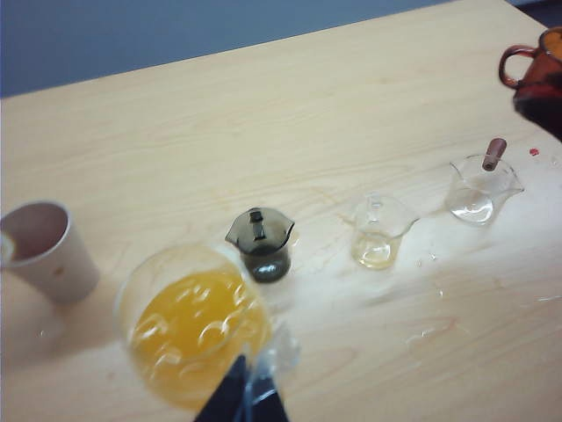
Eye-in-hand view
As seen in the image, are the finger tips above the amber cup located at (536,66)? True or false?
False.

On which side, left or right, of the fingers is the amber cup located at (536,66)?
Right.

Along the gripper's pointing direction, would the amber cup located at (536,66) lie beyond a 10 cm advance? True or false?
True.

